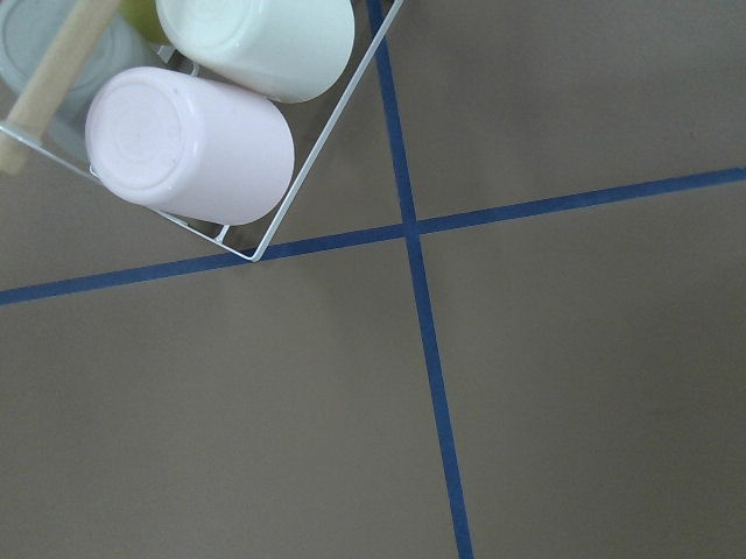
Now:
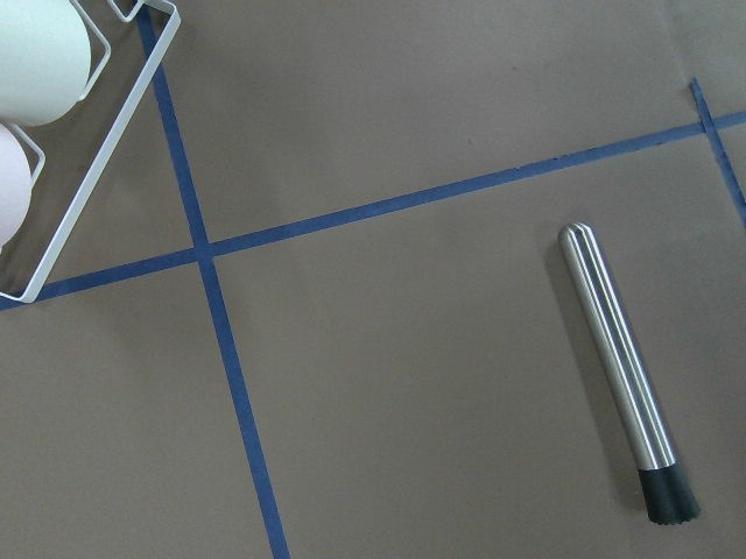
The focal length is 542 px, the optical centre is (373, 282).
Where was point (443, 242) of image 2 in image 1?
[650, 241]
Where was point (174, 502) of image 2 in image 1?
[368, 456]
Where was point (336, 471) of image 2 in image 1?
[518, 451]
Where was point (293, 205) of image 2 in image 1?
[500, 189]
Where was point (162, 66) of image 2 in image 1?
[386, 40]
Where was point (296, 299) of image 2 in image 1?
[495, 284]
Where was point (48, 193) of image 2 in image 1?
hidden
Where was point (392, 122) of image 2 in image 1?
[610, 110]
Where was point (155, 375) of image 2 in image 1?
[360, 340]
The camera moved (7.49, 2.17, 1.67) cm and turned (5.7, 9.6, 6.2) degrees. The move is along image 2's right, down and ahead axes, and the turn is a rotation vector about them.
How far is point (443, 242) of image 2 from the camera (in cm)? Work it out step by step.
In image 1: (650, 241)
Lens distortion: small
With the camera's turn undone = (650, 241) rotated by (-5.7, -9.6, -6.2) degrees = (540, 273)
Shift in x = 540 - 443 = 97 px
Pixels from centre = 540 - 373 = 167 px
Depth = (focal length * move right - pixels from centre * move ahead) / shift = (542 * 7.49 - 167 * 1.67) / 97 = (4059.58 - 278.89) / 97 = 3780.69 / 97 = 39.0 cm
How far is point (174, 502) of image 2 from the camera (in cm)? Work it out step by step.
In image 1: (368, 456)
Lens distortion: small
With the camera's turn undone = (368, 456) rotated by (-5.7, -9.6, -6.2) degrees = (297, 525)
Shift in x = 297 - 174 = 123 px
Pixels from centre = 297 - 373 = -76 px
Depth = (focal length * move right - pixels from centre * move ahead) / shift = (542 * 7.49 - (-76) * 1.67) / 123 = (4059.58 - (-126.92)) / 123 = 4186.5 / 123 = 34.0 cm
